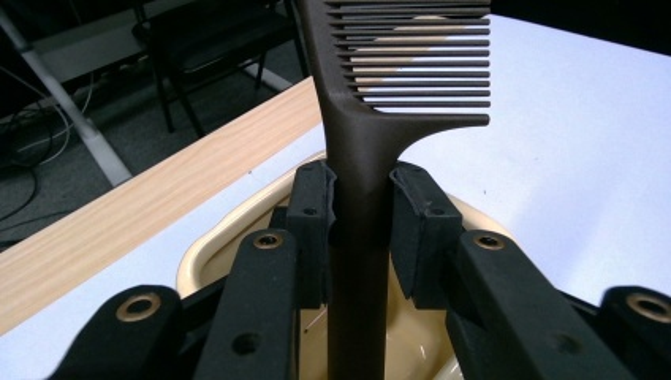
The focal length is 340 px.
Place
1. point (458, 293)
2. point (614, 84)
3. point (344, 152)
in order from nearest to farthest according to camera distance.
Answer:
point (458, 293) < point (344, 152) < point (614, 84)

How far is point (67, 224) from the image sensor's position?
285 millimetres

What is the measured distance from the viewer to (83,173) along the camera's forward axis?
1.290m

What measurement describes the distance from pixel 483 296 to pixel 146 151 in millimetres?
1499

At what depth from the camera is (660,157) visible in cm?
26.5

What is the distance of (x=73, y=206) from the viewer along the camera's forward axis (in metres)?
1.181

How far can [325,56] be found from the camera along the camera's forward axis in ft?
0.335

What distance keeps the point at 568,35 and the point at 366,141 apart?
1.435 feet

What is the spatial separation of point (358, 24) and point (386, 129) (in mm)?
33

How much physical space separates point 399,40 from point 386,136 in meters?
0.030

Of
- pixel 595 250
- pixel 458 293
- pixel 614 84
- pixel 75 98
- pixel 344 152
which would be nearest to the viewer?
pixel 458 293

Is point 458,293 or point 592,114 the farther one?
point 592,114

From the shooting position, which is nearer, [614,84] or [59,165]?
[614,84]

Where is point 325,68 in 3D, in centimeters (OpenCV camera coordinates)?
(-0.3, -3.6, 10.2)

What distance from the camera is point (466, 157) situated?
27.8cm

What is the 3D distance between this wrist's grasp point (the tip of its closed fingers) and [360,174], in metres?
0.014

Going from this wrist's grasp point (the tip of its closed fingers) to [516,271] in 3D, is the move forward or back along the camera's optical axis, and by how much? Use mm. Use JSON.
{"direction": "back", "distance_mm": 47}

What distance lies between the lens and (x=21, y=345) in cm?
20.0

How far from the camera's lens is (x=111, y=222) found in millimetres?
283

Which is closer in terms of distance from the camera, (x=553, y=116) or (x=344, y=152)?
(x=344, y=152)

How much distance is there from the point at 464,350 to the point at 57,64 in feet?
5.230

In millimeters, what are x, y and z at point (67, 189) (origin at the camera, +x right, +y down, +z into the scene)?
(-975, -4, 1237)

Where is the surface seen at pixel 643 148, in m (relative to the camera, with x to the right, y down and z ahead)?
(0.246, -0.034, 0.273)

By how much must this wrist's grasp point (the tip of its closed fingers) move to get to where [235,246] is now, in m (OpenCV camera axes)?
(-0.043, 0.017, 0.002)

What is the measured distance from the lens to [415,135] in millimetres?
100

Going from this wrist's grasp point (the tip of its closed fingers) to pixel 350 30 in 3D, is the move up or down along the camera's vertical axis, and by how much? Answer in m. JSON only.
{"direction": "up", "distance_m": 0.049}

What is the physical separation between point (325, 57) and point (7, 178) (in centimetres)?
172.4
